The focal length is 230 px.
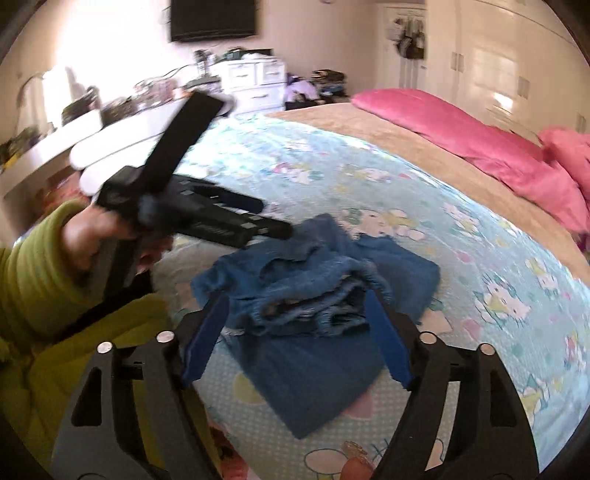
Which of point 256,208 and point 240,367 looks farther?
point 256,208

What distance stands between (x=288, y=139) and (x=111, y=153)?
3.956ft

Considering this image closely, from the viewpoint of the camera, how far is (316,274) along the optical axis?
0.639ft

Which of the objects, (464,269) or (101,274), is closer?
(101,274)

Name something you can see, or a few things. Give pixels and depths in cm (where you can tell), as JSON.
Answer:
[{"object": "cluttered desk", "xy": [85, 122]}, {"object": "pants", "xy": [313, 291], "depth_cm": 18.3}]

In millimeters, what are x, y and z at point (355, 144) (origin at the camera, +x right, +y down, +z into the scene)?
(182, -275, 631)

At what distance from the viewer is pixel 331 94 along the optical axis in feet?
6.581

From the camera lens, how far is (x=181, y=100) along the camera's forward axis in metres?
1.187

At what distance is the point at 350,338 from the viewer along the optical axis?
191 mm

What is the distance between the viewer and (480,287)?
23.7 cm

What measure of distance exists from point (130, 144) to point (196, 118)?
1.449 m

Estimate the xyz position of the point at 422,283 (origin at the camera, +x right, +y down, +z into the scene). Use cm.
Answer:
(14.1, 5.3, 22.0)

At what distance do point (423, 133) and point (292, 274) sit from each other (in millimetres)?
956

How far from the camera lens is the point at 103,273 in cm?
15.4

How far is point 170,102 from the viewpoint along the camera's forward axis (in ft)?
4.008

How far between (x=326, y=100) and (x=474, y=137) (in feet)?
5.493

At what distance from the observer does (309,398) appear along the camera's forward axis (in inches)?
5.69

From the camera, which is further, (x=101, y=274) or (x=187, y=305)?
(x=187, y=305)
